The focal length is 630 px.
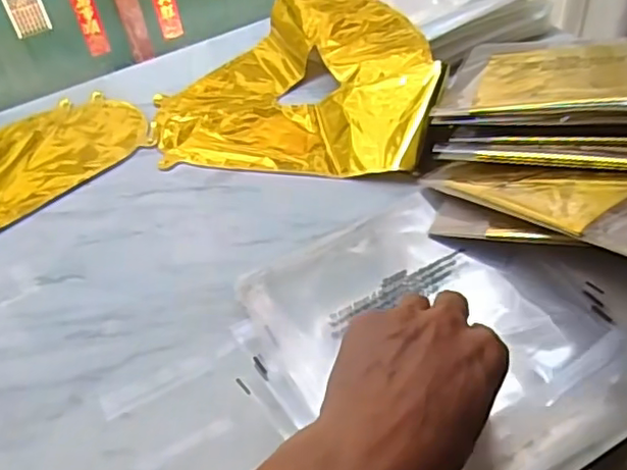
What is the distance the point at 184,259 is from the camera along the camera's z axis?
19.52 inches

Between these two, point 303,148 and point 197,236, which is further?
point 303,148

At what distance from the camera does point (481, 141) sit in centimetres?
52.0

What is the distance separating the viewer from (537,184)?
1.534 feet

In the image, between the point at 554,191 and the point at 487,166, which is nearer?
the point at 554,191

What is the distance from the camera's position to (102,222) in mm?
535

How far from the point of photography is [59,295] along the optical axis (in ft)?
1.578

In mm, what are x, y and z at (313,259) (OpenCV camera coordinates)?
(0, 19, 488)

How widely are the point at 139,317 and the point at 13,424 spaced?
0.104 meters

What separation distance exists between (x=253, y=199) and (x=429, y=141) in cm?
15.9

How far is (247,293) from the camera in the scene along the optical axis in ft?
1.529

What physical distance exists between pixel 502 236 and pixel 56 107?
48.4 centimetres

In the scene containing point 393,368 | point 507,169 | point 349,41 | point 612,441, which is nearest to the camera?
point 393,368

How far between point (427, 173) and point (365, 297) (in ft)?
0.434

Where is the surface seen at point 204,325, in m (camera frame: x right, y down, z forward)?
(-0.077, 0.064, 0.448)

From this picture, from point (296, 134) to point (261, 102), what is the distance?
6.4 cm

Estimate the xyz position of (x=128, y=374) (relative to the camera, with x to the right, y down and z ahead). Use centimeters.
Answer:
(-12.4, 9.4, 42.7)

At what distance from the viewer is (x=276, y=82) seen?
64.9 centimetres

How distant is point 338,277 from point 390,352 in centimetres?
16.5

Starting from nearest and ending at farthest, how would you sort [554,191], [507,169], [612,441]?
1. [612,441]
2. [554,191]
3. [507,169]

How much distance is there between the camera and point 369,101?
0.581 m

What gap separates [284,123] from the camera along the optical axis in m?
0.608

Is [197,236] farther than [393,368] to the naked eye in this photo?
Yes
